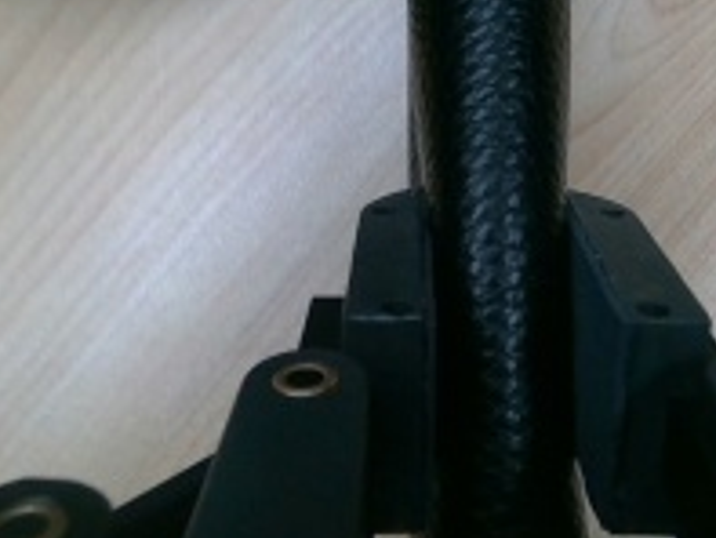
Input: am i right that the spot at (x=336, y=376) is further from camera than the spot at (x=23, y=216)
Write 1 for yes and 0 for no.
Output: 0
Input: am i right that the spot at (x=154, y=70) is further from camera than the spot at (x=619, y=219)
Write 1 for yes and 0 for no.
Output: 1
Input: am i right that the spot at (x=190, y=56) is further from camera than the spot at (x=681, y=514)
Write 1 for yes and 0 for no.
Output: 1
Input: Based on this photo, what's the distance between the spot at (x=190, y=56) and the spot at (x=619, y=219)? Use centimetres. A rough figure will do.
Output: 14 centimeters
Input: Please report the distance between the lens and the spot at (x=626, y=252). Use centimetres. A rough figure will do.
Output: 9 centimeters
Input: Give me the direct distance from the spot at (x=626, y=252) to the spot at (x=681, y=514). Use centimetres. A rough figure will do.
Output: 3 centimeters
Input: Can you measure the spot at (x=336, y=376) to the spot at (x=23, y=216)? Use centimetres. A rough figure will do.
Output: 15 centimeters
